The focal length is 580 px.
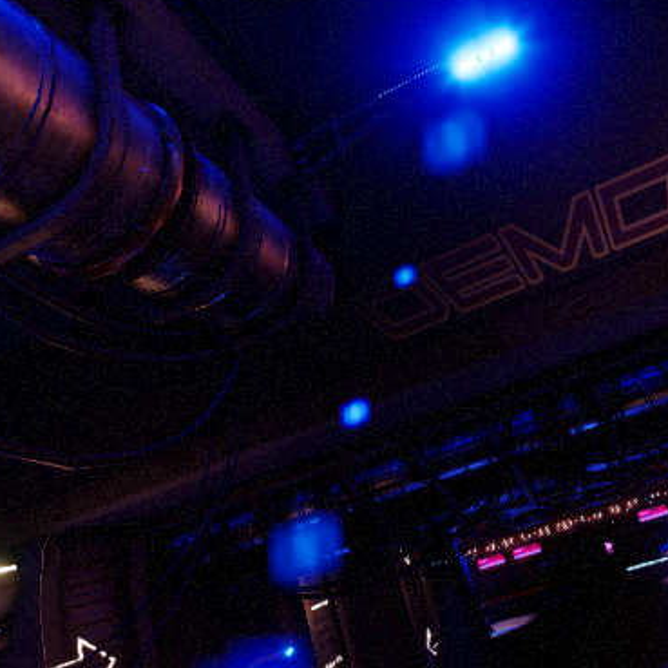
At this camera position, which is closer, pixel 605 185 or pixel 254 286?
pixel 254 286

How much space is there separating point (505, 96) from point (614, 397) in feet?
18.1

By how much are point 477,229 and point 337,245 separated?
225 centimetres

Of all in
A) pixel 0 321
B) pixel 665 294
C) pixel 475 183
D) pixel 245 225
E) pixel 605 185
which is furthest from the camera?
pixel 0 321

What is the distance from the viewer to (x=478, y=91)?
9.00 meters

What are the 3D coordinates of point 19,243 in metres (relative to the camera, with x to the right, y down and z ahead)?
(-2.45, -0.71, 4.80)

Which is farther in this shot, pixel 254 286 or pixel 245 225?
pixel 254 286

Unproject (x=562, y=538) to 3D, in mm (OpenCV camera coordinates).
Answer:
(21130, 18797, 51526)

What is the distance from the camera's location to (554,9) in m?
8.80

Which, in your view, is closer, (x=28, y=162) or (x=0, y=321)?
(x=28, y=162)

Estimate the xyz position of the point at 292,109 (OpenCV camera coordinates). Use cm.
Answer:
(-70, -408, 1064)

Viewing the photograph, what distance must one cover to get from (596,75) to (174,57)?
599cm

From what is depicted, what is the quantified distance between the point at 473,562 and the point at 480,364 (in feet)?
173

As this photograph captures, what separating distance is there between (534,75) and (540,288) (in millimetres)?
3524

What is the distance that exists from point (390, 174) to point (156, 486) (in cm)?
614

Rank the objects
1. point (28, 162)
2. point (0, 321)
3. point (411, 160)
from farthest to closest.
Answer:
point (0, 321) > point (411, 160) > point (28, 162)

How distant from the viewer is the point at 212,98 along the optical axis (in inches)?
253

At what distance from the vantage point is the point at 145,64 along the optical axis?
583 centimetres

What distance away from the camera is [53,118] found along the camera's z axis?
443 centimetres

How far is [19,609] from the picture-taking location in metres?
10.4

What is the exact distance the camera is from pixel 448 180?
8.75 metres

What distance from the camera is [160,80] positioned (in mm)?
6047

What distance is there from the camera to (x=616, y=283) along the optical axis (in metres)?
7.11
